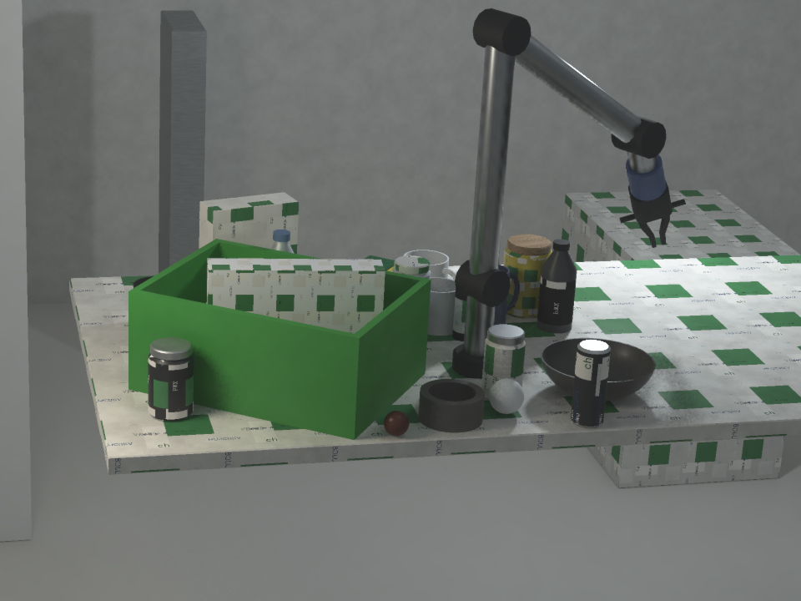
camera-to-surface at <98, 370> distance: 3.1m
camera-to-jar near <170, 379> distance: 2.9m
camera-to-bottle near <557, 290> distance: 3.3m
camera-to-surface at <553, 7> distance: 5.7m
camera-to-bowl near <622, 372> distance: 3.1m
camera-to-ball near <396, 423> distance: 2.9m
